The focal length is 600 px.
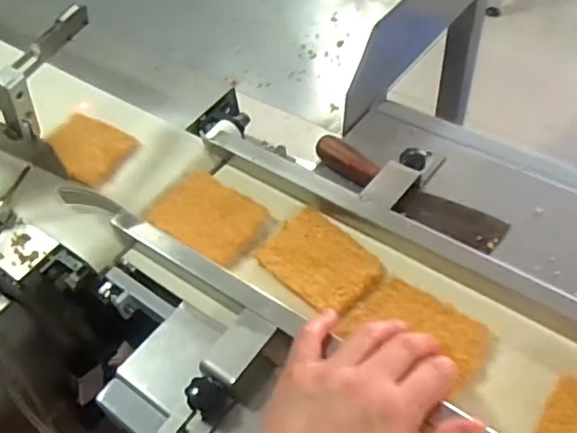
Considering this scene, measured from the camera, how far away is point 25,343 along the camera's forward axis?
2.133ft

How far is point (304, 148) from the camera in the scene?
0.598 m

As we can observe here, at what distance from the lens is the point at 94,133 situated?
593 millimetres

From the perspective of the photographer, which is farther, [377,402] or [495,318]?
[495,318]

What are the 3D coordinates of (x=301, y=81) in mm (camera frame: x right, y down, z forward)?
(14, -148, 653)

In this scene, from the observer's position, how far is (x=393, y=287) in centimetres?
45.1

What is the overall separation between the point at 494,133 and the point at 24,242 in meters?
1.334

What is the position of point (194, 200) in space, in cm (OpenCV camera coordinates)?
(-8.2, -1.4, 52.6)

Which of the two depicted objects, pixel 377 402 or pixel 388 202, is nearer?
pixel 377 402

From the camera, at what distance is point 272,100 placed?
2.083 ft

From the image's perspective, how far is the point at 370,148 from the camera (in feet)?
1.850

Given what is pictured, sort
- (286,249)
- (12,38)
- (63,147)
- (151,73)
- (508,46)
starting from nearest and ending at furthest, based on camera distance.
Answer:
(286,249), (63,147), (151,73), (12,38), (508,46)

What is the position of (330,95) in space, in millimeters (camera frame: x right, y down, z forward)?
(44, -126, 626)

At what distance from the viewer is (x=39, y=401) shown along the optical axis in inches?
27.07

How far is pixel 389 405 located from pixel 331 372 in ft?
0.129

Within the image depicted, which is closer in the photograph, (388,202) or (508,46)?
(388,202)

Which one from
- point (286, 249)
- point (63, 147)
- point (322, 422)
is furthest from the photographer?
point (63, 147)

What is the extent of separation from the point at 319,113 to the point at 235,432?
0.337 meters

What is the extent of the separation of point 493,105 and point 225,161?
1.403 metres

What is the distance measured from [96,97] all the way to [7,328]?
262mm

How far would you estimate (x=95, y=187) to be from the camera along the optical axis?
55.3 centimetres

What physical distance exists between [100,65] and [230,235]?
0.301 metres

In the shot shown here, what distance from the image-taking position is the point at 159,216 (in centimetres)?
51.9
